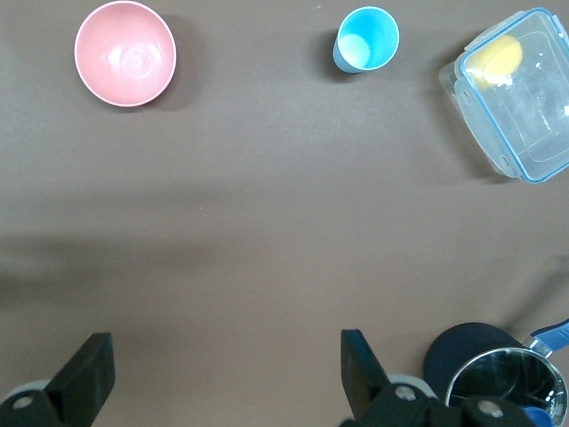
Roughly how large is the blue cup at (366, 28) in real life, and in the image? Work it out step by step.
Real span: about 8.9 cm
Edge pixels: (366, 6), (366, 70)
Span in the image = 70 - 6 = 64 px
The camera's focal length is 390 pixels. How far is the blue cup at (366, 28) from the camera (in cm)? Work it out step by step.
Depth = focal length * real span / span in the image = 390 * 8.9 / 64 = 54.2 cm
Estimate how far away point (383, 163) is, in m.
0.574
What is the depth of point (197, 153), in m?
0.573
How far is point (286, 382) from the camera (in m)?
0.620
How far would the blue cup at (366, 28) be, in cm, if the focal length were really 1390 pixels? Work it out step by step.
Depth = focal length * real span / span in the image = 1390 * 8.9 / 64 = 193.3 cm
